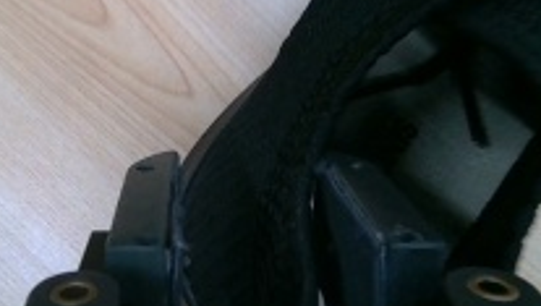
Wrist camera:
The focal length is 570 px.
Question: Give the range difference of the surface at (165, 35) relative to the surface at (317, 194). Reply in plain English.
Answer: It's 9.6 centimeters deeper.

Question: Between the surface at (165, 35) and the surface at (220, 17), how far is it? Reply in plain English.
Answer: 2.0 centimeters or so.

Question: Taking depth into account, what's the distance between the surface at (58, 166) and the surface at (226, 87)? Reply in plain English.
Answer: Around 6.4 centimeters, point to point.

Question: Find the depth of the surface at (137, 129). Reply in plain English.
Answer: About 19.4 centimeters from the camera.

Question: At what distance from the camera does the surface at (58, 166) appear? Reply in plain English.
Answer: About 19.0 centimeters.

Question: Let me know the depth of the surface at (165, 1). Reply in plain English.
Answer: Its depth is about 19.7 centimeters.

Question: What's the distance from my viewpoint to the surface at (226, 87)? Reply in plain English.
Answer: Estimated at 19.9 centimeters.

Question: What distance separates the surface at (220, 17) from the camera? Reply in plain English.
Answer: Around 19.9 centimeters.

